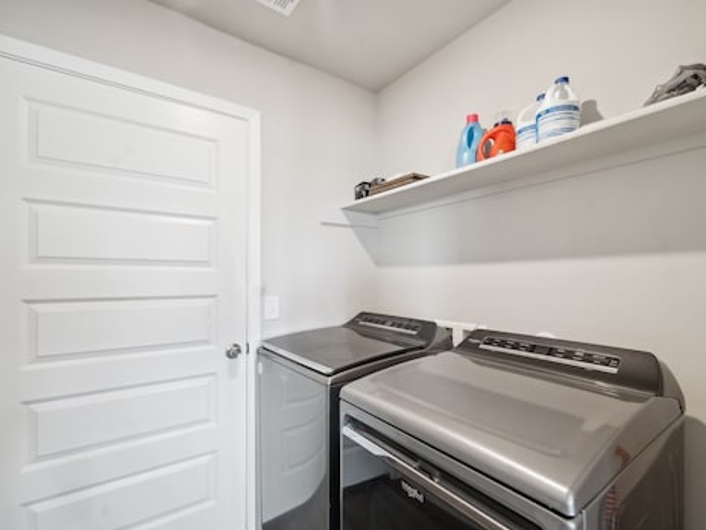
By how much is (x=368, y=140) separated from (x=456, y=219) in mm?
959

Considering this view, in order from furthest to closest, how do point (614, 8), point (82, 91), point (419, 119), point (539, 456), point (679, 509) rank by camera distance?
point (419, 119), point (82, 91), point (614, 8), point (679, 509), point (539, 456)

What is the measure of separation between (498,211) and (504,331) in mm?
555

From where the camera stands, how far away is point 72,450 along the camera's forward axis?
146 centimetres

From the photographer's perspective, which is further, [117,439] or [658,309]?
[117,439]

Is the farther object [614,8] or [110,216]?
[110,216]

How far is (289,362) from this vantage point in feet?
4.85

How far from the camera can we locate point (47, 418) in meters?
1.43

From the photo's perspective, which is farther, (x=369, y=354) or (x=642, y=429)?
(x=369, y=354)

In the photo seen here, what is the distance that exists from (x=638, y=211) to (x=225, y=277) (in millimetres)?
1791

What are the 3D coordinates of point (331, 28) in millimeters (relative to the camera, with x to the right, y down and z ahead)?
(-83, -1196, 1763)

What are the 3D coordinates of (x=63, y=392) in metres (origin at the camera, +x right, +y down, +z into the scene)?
(-1.12, 0.51, 1.45)

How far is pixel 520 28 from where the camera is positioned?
1451mm

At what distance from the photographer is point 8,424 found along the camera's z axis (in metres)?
1.38

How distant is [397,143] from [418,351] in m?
1.37

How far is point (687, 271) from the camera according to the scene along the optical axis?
0.93m

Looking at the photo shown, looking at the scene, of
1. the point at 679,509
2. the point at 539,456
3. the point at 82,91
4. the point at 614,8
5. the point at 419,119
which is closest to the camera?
the point at 539,456

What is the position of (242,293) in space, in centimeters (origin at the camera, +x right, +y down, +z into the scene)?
(-55, 16, 182)

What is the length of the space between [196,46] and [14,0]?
0.61m

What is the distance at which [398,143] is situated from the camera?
2.16 m

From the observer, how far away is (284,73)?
6.62ft

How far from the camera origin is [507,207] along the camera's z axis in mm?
1462

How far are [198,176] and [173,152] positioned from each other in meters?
0.14
